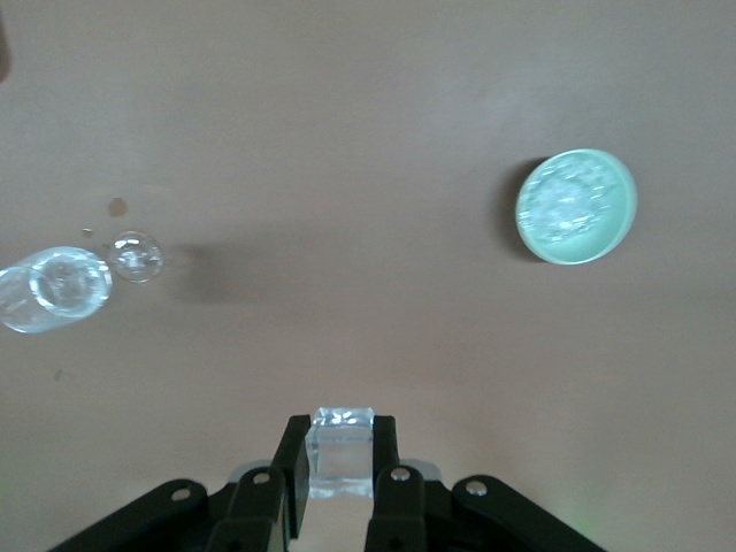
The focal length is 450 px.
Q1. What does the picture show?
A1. A black gripper holds a clear block above a plain surface with a pale green bowl and clear, glass-like objects on it.

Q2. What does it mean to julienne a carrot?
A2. Cut it into thin matchsticks.

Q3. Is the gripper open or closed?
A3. The gripper is partly closed, with its fingers on either side of a clear block.

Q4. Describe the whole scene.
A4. A black two-fingered gripper at the bottom holds a clear, ice-like block over a plain greyish-beige surface. A pale green bowl with shiny, clear contents sits on the right. On the left are a clear cylindrical object, a clear round object and a few small brownish spots.

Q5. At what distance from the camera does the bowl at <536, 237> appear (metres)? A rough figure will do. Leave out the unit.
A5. 0.55

